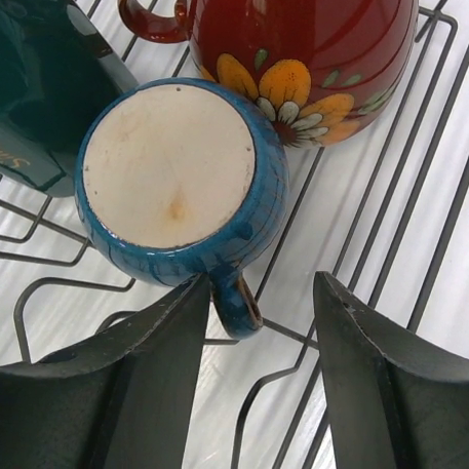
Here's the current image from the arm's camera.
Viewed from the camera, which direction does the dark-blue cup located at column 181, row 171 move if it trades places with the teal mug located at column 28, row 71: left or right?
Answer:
left
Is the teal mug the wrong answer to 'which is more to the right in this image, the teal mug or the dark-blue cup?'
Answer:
yes
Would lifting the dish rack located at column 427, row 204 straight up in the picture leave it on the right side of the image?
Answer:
yes
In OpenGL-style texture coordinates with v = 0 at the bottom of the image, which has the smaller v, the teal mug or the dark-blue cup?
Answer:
the dark-blue cup
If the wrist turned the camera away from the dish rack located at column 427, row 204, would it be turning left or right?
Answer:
left
